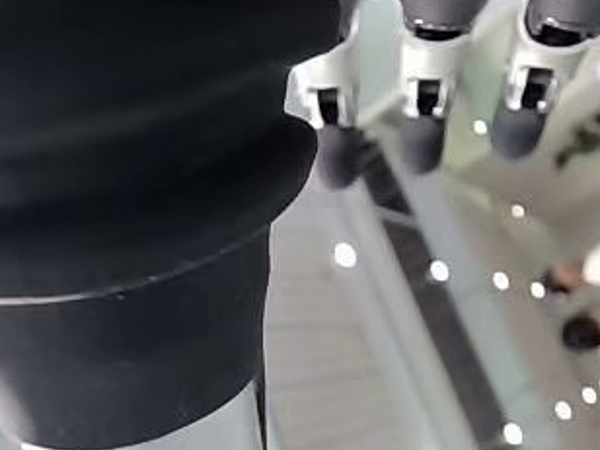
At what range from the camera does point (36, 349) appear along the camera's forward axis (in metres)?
0.074

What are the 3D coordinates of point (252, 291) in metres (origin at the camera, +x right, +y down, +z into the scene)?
(-0.006, 0.009, 0.083)

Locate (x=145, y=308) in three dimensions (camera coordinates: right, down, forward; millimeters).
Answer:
(-18, 10, 74)

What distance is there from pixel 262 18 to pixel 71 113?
1.8 centimetres

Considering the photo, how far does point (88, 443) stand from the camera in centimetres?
8.4

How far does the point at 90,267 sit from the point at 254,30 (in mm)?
27

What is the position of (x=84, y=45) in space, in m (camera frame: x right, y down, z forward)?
(-0.016, -0.013, 0.048)

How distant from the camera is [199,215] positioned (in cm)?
6.3

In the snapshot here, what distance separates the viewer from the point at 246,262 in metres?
0.078

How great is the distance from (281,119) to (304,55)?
1.1cm

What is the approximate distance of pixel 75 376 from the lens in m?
0.077

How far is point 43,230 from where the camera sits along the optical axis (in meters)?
0.060

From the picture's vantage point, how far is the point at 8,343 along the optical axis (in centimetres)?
7.4

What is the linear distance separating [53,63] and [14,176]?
0.59 inches

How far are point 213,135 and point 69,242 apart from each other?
17 mm

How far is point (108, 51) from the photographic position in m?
0.049

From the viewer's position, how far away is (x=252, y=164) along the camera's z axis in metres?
0.066
